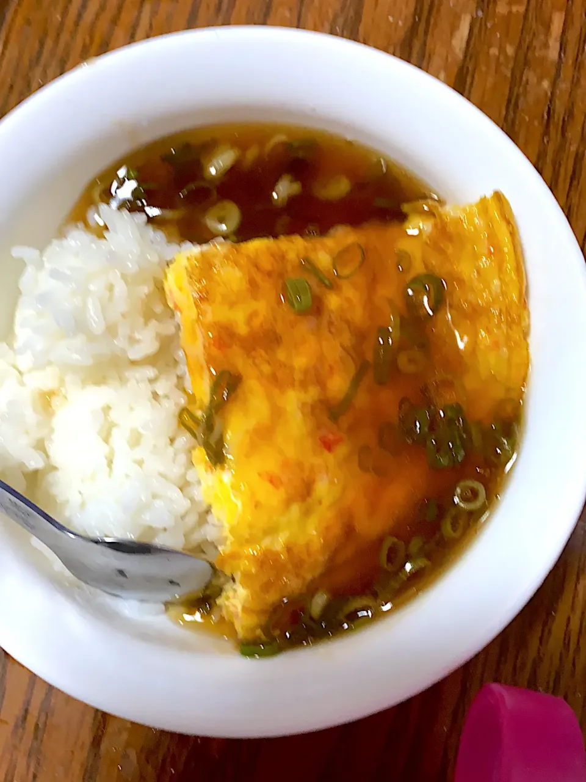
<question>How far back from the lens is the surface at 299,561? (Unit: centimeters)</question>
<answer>About 27.3 centimetres.</answer>
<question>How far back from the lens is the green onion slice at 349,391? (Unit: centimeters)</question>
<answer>About 27.8 centimetres.</answer>
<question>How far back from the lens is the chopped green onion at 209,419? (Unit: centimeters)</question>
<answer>About 27.4 centimetres.</answer>
